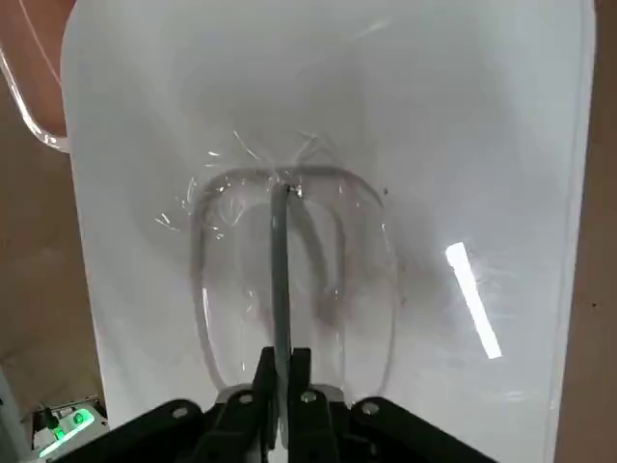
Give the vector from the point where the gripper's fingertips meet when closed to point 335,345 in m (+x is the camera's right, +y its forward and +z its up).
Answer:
(0.021, 0.022, 0.001)

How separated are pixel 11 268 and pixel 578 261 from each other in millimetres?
681

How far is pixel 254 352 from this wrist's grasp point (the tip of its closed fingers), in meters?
0.03

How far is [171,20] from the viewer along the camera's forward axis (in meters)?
0.16

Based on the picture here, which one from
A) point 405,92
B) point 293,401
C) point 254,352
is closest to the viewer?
point 293,401

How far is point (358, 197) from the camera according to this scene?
0.17 metres

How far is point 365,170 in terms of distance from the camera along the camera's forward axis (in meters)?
0.17

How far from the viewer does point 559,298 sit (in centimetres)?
17.6

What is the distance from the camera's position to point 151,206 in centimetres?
17.8

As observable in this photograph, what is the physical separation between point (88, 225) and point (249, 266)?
81 mm

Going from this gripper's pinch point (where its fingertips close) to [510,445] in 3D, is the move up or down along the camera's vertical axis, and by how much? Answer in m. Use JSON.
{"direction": "down", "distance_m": 0.047}

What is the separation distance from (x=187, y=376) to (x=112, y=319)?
48mm

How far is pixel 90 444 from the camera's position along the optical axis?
0.09 meters

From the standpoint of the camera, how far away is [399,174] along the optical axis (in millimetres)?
163

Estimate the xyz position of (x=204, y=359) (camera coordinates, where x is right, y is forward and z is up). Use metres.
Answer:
(-0.053, 0.189, -0.064)

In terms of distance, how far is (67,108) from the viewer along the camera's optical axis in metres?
0.17

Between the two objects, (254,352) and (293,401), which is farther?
(254,352)

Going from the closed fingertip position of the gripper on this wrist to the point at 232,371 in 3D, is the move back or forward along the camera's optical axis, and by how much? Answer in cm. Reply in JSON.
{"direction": "forward", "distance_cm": 3.1}

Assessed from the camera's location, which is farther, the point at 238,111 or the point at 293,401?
the point at 238,111

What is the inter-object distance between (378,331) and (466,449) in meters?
0.09

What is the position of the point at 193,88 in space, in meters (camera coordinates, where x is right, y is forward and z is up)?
(-0.051, 0.163, 0.064)

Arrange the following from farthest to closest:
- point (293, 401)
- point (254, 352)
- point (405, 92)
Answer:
point (254, 352) > point (405, 92) > point (293, 401)

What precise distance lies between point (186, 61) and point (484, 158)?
0.14m

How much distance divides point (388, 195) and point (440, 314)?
62 millimetres

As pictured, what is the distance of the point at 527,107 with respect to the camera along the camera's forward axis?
156 millimetres

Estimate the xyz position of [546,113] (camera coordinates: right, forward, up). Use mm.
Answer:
(100, 157, 51)

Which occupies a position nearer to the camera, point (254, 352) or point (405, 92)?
point (405, 92)
